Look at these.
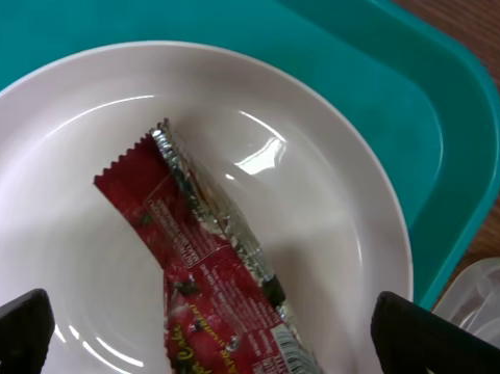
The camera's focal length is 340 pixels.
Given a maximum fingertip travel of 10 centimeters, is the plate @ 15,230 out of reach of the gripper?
Nope.

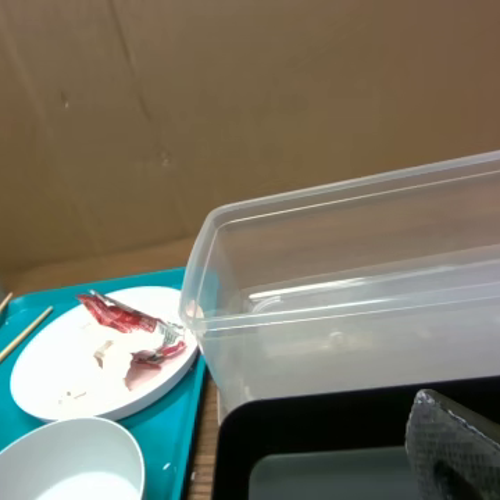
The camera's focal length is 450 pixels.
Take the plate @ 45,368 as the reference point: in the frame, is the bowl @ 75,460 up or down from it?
Down.

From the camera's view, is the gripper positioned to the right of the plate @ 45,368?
Yep.

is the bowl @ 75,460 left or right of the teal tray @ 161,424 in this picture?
Left.

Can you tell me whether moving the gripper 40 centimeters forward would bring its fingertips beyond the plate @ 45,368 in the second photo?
Yep.

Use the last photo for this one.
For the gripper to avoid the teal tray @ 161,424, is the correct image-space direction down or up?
Up.

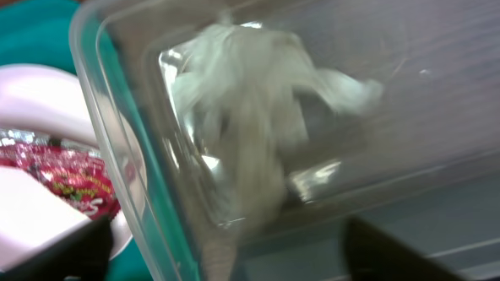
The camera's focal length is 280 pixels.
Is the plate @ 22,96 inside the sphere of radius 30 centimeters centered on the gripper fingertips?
Yep.

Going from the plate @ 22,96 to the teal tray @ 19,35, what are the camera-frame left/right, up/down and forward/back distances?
Left 0.7 centimeters, up 5.3 centimeters, forward 0.5 centimeters.

